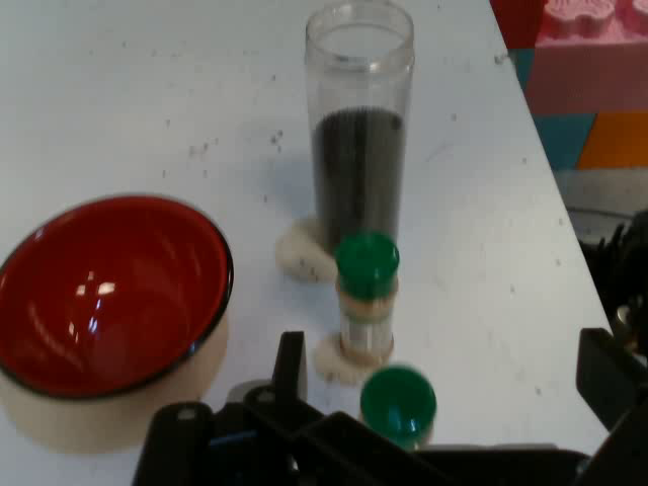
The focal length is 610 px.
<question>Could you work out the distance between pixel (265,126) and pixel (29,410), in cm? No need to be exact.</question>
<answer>31 cm</answer>
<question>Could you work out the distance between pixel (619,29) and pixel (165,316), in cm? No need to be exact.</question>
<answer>96 cm</answer>
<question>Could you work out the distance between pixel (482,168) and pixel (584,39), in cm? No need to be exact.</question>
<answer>67 cm</answer>
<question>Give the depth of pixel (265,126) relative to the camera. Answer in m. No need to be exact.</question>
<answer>0.57 m</answer>
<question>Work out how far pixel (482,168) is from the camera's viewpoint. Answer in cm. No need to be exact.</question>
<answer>52 cm</answer>
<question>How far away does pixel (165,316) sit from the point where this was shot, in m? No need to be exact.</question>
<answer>0.44 m</answer>
